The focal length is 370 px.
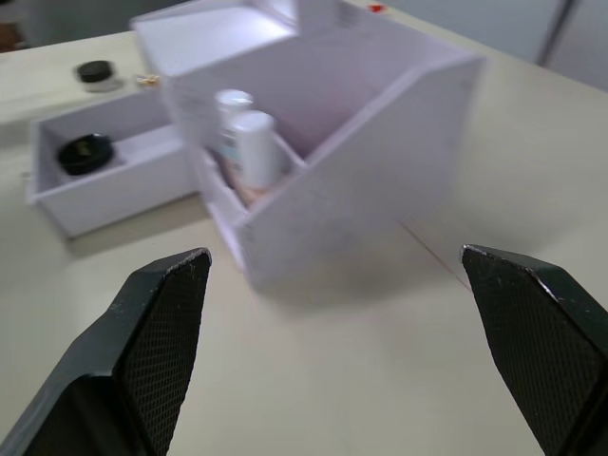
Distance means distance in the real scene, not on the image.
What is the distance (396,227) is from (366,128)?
0.382 feet

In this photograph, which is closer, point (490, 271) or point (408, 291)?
point (490, 271)

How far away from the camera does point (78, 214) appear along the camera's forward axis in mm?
317

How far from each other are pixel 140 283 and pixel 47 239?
12.89 inches

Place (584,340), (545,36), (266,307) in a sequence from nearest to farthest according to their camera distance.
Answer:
1. (584,340)
2. (266,307)
3. (545,36)

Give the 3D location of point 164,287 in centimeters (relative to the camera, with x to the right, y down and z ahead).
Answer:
(-2.7, 1.2, 7.2)

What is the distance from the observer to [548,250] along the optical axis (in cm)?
29.8

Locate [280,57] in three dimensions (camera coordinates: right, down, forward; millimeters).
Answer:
(-18, -134, 300)

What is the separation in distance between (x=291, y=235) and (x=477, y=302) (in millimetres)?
178

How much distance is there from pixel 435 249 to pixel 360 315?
9.1cm

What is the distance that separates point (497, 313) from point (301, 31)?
276 millimetres

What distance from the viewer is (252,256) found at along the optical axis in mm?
261

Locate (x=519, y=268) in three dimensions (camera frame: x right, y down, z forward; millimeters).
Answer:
(44, 9, 76)

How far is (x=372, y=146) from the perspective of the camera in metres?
0.249

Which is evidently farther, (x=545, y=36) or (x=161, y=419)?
(x=545, y=36)

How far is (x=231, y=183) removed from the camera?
29.0cm

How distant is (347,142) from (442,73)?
0.249 ft

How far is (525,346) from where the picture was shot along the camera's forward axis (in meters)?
0.074

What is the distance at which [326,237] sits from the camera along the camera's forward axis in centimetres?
28.7

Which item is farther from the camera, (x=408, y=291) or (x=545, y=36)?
(x=545, y=36)

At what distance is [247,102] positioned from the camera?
254 mm

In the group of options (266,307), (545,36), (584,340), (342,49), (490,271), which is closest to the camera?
(584,340)

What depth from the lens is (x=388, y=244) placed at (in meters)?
0.310
